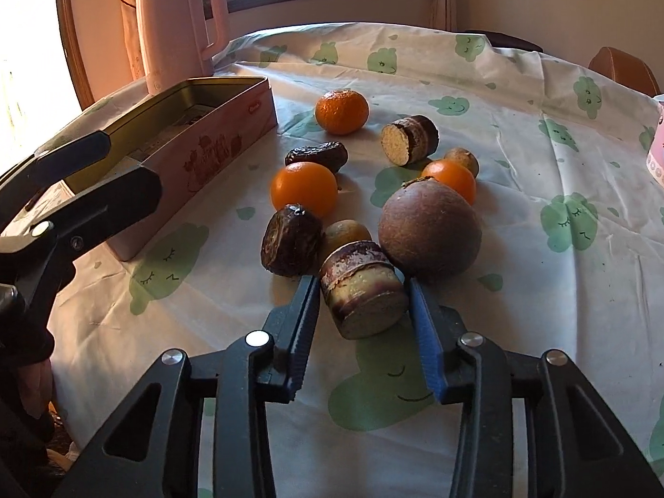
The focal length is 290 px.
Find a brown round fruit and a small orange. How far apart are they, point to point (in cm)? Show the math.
Brown round fruit: at (430, 234), depth ≈ 11.2 cm
Small orange: at (340, 112), depth ≈ 22.8 cm
Offset in the image plane ≈ 9.8 cm
Depth offset = 22.8 - 11.2 = 11.6 cm
Straight-line distance = √(offset in the image plane² + depth offset²) = √(9.8² + 11.6²) = 15.2 cm
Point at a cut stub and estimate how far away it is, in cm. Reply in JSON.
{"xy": [362, 288], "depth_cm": 10.5}
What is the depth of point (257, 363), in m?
0.068
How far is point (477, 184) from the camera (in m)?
0.192
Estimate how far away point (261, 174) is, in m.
0.208
